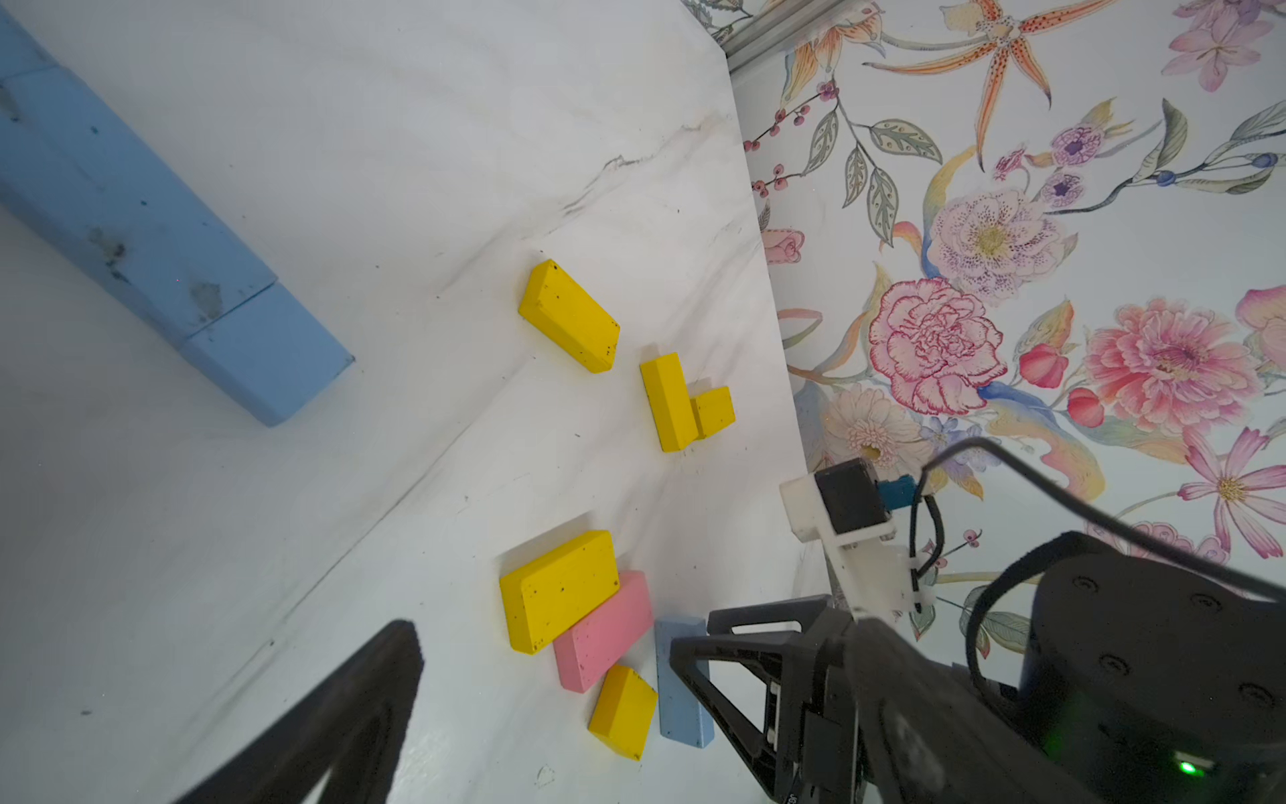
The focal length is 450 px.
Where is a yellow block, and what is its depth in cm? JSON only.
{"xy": [560, 587], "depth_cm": 20.5}
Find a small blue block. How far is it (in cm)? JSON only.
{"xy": [270, 356], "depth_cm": 13.3}
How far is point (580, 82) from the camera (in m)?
0.31
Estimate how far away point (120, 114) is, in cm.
12.7
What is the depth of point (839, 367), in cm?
60.1
